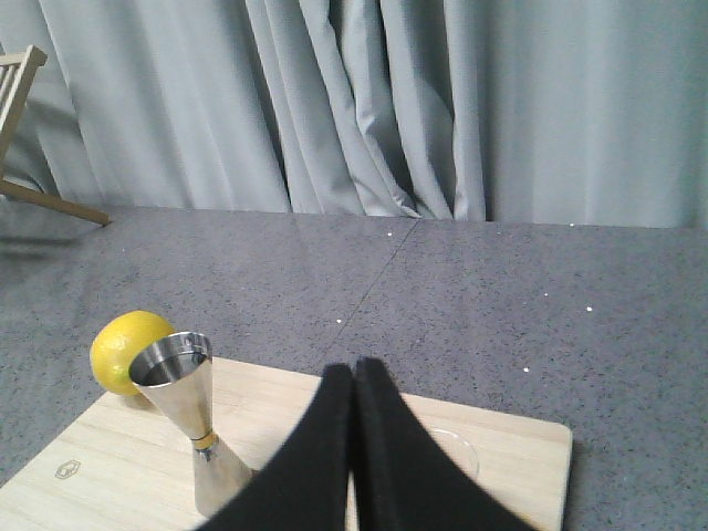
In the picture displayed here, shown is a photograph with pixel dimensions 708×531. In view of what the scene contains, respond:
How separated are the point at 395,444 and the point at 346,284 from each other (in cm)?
51.9

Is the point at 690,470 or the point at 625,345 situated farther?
the point at 625,345

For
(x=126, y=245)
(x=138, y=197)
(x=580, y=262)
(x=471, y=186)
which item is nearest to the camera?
(x=580, y=262)

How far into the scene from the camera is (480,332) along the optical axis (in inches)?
19.35

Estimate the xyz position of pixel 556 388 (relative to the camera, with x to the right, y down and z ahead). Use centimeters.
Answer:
(15.2, 10.3, 41.8)

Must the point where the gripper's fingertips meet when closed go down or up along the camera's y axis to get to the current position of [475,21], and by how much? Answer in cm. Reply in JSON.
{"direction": "up", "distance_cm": 27.5}

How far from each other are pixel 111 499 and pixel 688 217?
602mm

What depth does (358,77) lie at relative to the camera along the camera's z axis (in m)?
0.62

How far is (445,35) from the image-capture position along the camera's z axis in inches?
23.58

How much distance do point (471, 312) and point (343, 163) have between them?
0.31 meters

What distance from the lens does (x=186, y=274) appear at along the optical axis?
0.68 m

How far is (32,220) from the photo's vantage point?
3.163ft

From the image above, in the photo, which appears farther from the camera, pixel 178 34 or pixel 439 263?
pixel 178 34

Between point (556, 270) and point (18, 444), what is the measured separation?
522 mm

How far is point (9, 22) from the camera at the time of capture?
821mm

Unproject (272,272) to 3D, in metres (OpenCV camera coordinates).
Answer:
(-0.103, 0.022, 0.651)

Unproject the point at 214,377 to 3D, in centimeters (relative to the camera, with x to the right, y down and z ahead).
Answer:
(-12.4, 10.6, 46.6)

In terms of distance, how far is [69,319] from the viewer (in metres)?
0.64

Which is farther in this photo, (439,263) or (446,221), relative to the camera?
(446,221)

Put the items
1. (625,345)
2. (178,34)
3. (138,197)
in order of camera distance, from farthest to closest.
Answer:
(138,197) > (178,34) > (625,345)

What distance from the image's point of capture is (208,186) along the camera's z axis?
33.59 inches

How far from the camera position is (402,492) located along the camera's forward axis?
68 millimetres

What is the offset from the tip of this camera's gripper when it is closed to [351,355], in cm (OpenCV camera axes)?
(-0.7, 6.0, 37.5)

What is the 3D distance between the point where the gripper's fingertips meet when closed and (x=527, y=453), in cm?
27.4

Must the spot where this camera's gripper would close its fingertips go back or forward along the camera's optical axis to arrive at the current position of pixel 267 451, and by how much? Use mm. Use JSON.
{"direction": "forward", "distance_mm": 269}

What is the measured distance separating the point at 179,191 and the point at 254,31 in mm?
324

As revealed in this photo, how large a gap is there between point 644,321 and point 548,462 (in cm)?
19.4
